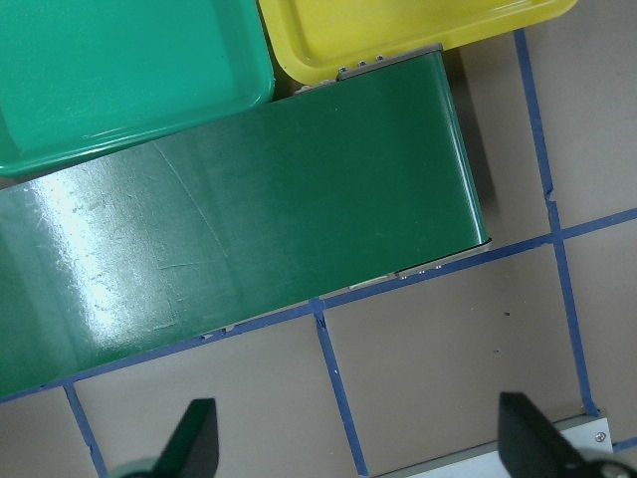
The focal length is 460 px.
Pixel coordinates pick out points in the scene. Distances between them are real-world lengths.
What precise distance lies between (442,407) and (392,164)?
0.261 m

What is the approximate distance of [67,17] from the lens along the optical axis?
0.382 m

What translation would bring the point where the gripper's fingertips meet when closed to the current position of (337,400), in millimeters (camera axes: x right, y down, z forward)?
(5, 101, 294)

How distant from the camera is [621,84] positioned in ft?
1.375

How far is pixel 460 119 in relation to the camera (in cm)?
41.6

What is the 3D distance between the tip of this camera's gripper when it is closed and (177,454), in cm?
6.7

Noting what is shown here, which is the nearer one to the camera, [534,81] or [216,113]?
[216,113]

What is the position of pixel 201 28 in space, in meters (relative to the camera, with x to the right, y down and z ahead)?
(-0.100, -0.177, 0.388)

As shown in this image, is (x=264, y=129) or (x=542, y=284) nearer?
(x=264, y=129)

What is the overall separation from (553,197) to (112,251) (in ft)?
1.268

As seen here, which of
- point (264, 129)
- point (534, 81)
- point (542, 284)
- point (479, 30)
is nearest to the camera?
point (264, 129)

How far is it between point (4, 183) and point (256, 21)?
25.9cm

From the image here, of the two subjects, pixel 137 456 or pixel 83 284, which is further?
pixel 137 456

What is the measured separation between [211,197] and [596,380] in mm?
420

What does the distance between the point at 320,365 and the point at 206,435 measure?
32.4 centimetres

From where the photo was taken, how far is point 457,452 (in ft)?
1.547

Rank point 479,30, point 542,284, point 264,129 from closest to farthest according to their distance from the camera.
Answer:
point 264,129 < point 479,30 < point 542,284

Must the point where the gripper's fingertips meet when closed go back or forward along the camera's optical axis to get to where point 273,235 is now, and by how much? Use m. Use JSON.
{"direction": "forward", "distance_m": 0.190}

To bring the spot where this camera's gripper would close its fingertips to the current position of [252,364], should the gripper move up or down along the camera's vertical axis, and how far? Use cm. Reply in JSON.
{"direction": "down", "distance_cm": 6.3}

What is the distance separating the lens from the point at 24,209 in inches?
13.39

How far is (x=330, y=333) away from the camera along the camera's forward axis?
44.2 centimetres

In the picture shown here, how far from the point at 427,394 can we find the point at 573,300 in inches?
6.70

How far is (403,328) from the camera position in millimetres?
446

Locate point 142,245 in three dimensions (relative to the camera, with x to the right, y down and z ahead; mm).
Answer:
(-133, 5, 347)

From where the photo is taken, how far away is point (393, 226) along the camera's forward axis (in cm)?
35.3

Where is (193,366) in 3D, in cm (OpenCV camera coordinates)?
(-12.1, 12.1, 44.0)

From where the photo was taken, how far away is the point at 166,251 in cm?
34.8
